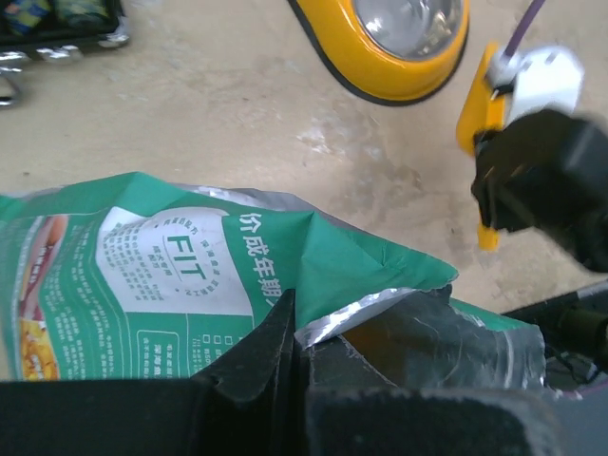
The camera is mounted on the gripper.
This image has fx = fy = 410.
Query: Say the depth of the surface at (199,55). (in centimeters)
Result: 41.9
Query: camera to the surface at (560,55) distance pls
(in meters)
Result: 0.296
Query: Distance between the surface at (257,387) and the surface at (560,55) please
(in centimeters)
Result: 34.1
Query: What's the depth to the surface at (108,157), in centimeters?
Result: 40.2
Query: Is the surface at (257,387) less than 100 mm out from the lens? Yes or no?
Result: Yes
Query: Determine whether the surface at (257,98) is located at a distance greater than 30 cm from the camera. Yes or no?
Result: Yes
